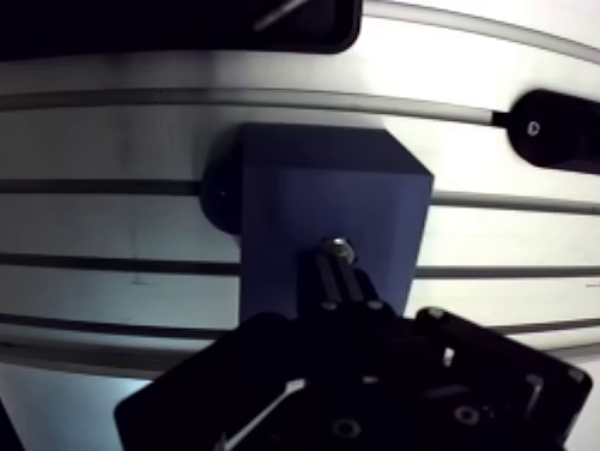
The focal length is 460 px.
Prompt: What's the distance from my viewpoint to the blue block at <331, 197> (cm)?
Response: 17.6

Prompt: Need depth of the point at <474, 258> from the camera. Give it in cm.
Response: 27.9

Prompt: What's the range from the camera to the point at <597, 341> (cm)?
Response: 33.6

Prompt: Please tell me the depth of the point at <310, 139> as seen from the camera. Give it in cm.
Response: 20.4

